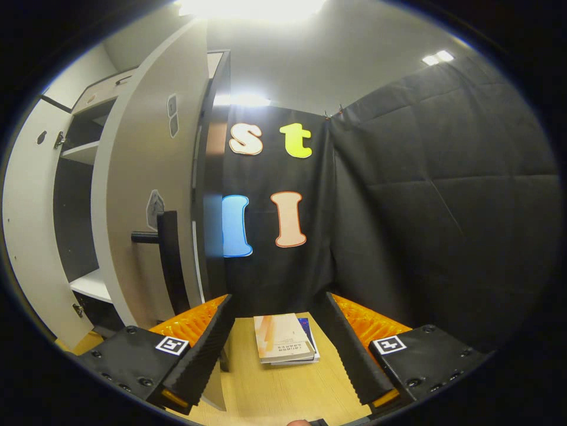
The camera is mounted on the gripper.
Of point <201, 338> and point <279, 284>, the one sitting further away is point <279, 284>.
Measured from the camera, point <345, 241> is 92.9 centimetres away.
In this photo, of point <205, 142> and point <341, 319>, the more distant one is point <205, 142>.
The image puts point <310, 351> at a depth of 43.1 centimetres.
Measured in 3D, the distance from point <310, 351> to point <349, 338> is 54.8 centimetres.
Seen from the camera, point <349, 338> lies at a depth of 7.7 centimetres.
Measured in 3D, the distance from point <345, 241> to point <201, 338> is 93.5 centimetres.
